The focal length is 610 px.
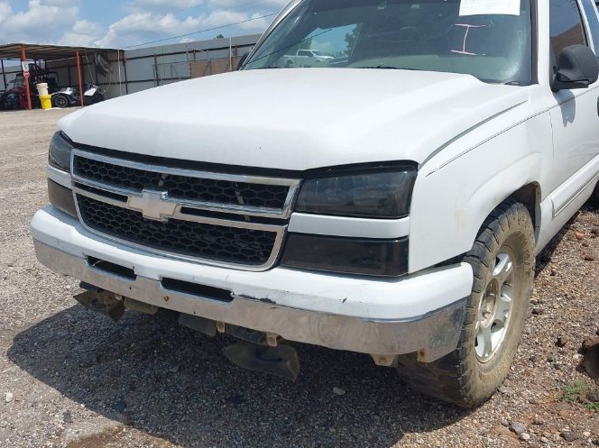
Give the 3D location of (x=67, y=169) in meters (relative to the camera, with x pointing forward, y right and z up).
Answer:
(2.84, -1.09, 0.25)

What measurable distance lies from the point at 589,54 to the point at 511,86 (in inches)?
25.8

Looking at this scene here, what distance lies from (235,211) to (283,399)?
3.63 ft

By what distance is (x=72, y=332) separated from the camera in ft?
11.8

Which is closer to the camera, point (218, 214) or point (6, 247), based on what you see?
point (218, 214)

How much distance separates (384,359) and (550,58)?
2068 mm

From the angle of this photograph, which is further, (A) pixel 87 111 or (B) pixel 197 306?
(A) pixel 87 111

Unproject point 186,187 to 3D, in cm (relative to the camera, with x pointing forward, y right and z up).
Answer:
(234, -43, 14)

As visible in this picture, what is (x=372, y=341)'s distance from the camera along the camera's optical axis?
2065 millimetres

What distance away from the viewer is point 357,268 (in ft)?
6.83

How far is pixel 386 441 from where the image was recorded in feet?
8.41

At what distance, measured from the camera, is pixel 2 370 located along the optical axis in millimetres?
3169

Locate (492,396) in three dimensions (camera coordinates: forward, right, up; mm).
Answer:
(2871, 898, -804)

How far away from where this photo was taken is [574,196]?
381 cm

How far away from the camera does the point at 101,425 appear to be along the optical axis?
268 centimetres

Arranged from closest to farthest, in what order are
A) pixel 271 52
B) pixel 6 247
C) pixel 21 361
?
pixel 21 361
pixel 271 52
pixel 6 247

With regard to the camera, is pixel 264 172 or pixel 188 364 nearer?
pixel 264 172

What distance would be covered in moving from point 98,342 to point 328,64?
207 centimetres

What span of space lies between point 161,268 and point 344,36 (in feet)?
6.60

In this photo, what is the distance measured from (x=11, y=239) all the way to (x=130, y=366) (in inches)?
115

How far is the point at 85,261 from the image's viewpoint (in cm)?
266

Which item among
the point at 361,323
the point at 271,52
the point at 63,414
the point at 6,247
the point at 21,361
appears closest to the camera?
the point at 361,323

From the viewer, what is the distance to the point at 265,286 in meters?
2.16
